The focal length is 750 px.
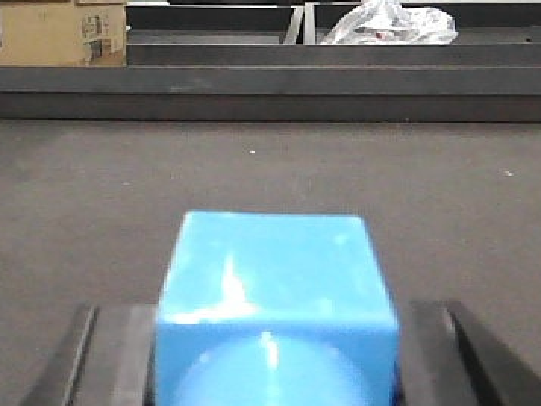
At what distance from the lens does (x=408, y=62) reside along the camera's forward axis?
123.0 centimetres

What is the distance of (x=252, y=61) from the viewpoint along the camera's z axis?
1.243m

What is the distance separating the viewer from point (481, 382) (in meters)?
0.093

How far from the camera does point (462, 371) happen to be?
3.79 inches

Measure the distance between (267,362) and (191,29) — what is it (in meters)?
1.825

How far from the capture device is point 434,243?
28.07 inches

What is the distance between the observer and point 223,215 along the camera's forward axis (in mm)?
115

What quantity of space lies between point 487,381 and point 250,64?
1178 mm

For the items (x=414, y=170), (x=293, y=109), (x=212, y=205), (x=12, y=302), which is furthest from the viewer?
(x=293, y=109)

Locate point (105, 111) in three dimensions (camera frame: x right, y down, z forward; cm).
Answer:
(-22.8, -12.7, 103.4)

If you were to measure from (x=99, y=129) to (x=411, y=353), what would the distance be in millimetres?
947

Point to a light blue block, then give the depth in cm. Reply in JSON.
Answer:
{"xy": [275, 270], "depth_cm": 10.0}

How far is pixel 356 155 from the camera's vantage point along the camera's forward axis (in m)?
0.907

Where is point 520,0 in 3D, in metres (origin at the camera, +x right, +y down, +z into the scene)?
(0.646, -0.524, 1.938)

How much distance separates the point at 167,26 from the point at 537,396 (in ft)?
6.035

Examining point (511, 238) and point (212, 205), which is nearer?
point (511, 238)

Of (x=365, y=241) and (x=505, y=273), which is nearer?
(x=365, y=241)

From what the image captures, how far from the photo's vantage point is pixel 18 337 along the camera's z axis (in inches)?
23.25
